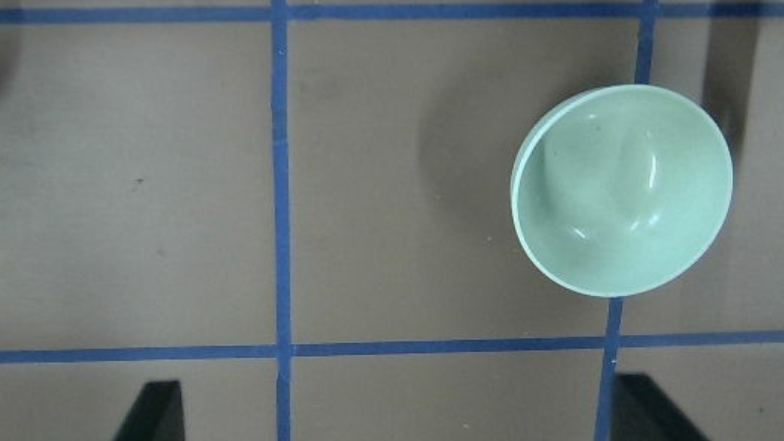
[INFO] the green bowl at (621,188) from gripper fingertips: 36cm
